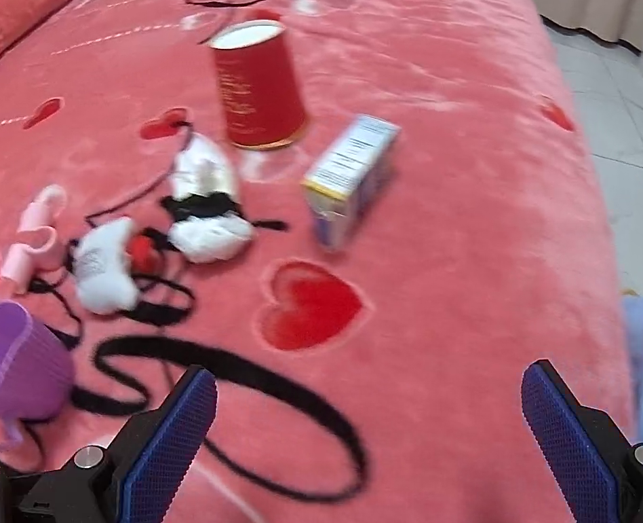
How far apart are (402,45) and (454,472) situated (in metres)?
0.388

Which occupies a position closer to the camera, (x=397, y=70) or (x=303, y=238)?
(x=303, y=238)

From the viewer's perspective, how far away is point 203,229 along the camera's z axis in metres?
0.232

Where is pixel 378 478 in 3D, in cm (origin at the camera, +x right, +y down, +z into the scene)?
(2.4, 9.8, 17.0)

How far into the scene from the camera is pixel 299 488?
17.0cm

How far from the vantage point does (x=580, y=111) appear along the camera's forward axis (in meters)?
1.135

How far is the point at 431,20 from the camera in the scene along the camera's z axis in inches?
16.62

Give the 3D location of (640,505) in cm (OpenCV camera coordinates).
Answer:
(5.5, 4.4, 4.8)

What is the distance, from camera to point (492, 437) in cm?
17.5

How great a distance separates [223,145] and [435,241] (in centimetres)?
17.6

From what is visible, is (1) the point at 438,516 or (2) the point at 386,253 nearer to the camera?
(1) the point at 438,516

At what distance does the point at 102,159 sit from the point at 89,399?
0.684ft

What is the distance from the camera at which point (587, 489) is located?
63 mm

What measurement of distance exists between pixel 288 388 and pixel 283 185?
13.8 cm

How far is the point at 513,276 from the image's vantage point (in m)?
0.227

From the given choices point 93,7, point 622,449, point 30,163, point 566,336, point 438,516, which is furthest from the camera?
point 93,7

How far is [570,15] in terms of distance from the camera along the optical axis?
1.405 meters

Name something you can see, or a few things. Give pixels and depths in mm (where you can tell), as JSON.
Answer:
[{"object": "purple cup", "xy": [7, 374]}, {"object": "black cord", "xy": [248, 381]}, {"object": "red paper cup", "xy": [258, 85], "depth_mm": 261}, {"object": "pink-red blanket", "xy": [438, 204], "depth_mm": 256}]
